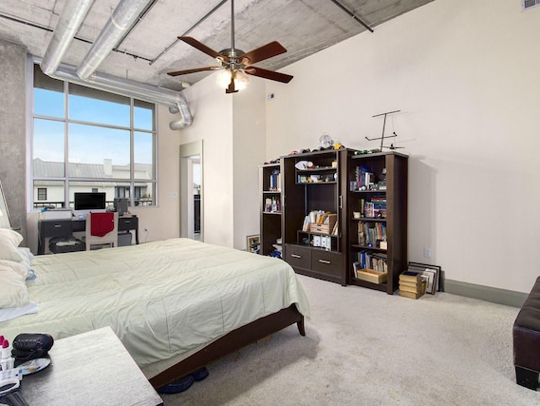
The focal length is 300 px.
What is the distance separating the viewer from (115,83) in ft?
16.6

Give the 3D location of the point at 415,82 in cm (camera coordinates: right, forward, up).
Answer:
(181, 366, 150)

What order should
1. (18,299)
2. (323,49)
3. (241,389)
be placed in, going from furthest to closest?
1. (323,49)
2. (241,389)
3. (18,299)

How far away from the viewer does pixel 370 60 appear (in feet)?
13.3

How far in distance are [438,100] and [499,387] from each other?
2.95 meters

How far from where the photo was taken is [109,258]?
8.44ft

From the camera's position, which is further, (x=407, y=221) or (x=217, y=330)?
(x=407, y=221)

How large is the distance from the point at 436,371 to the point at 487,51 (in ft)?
10.6

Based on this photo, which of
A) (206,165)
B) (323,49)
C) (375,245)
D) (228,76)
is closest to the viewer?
(228,76)

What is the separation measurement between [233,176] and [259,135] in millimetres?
952

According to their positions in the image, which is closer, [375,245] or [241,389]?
[241,389]

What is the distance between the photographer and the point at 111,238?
17.0ft

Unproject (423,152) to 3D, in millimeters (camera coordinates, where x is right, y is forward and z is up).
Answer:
(1892, 3616, 619)

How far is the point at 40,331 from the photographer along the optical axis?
51.8 inches

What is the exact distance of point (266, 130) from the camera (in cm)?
563

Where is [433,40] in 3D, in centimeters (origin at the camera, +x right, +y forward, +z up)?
(195, 350, 193)

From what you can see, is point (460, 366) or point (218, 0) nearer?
point (460, 366)

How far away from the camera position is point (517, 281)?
2.98m

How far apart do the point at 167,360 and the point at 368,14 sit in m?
4.26

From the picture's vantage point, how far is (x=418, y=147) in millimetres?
3657

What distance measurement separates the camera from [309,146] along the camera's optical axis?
4.85m

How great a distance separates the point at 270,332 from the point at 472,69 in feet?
11.3

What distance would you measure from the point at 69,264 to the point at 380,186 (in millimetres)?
3201
